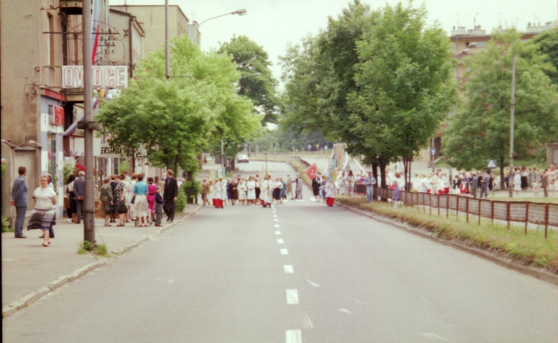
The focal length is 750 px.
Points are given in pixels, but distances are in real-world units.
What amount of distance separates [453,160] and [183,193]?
1398 inches

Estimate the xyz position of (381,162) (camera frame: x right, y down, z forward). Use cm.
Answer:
(538, -48, 3959)

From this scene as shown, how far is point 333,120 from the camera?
131 feet

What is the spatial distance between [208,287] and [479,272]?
4825 millimetres

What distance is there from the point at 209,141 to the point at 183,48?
31.1 ft

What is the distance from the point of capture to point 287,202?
1885 inches

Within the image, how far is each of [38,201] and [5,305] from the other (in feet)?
26.1

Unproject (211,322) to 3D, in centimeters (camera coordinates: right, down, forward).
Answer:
(-69, 155, 770)

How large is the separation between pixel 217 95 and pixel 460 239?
62.8ft

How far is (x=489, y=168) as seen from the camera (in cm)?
6619

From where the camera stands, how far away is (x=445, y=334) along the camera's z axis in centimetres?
714

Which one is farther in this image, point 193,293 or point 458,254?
point 458,254

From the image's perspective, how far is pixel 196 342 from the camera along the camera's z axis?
666 centimetres

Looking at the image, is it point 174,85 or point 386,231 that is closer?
point 386,231

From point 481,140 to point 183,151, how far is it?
3735 cm

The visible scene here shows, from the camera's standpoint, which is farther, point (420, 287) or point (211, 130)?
point (211, 130)

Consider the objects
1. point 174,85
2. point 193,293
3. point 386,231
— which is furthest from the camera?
point 174,85

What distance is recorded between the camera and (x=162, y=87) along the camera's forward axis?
30.0 meters

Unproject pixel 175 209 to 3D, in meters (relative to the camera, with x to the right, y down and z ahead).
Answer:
(-4.26, 1.57, 30.92)

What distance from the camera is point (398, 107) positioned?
33.9 metres

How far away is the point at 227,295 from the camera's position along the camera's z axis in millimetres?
9734

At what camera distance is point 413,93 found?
109 feet

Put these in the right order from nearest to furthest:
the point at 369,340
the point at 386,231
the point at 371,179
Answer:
the point at 369,340 → the point at 386,231 → the point at 371,179
